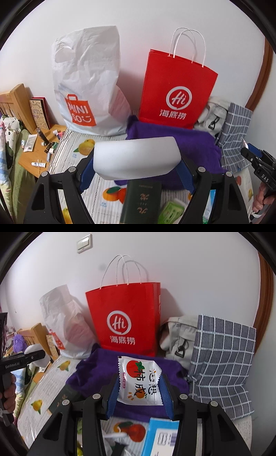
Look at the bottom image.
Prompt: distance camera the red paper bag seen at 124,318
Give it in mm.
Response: 312 millimetres

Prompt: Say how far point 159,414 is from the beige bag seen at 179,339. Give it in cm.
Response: 23.4 centimetres

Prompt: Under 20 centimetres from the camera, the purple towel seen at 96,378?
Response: no

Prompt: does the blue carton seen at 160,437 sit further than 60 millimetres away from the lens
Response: yes

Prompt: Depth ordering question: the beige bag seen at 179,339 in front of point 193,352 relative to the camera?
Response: no

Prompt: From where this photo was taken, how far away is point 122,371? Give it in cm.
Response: 12.9 centimetres

